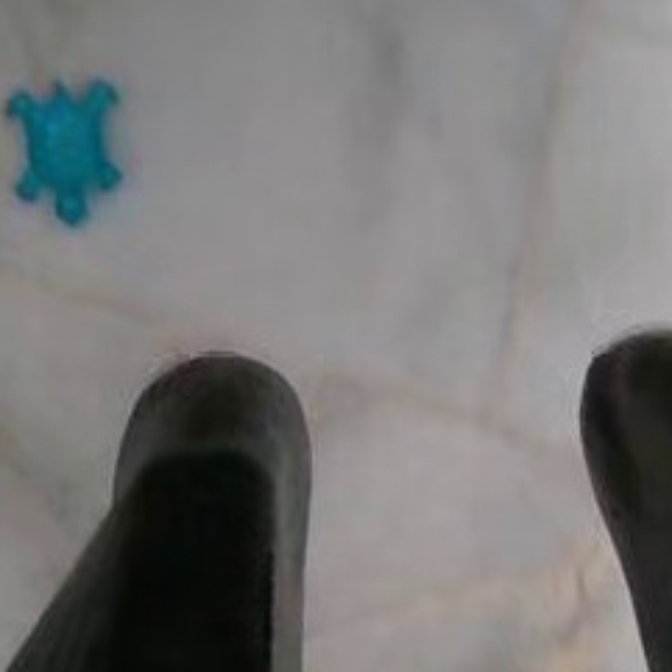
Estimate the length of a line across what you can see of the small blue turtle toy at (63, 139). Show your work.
Physical span ≈ 8.5 cm
Endpoints: (62, 84), (67, 224)
Span in pixels = sqrt((67 - 62)^2 + (224 - 84)^2) = 140 px
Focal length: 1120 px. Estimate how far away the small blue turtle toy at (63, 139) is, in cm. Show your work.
Distance from the camera = focal length * physical span / span in pixels = 1120 * 8.5 / 140 = 68.0 cm
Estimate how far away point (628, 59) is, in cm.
66.8
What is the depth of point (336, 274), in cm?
66.0
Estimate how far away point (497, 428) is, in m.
0.641
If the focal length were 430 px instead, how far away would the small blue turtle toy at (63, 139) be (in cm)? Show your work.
Distance from the camera = focal length * physical span / span in pixels = 430 * 8.5 / 140 = 26.1 cm
